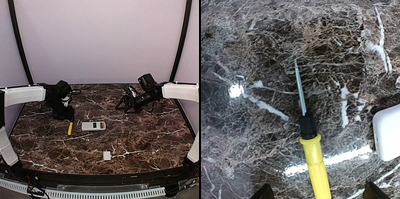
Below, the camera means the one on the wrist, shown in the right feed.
Projected onto the approach axis, the distance from the fingertips to the yellow-handled screwdriver @ [315, 162] comes to 4.2 centimeters.
I need to move sideways to line up with the yellow-handled screwdriver @ [315, 162], and the move is 0.3 centimeters to the left.
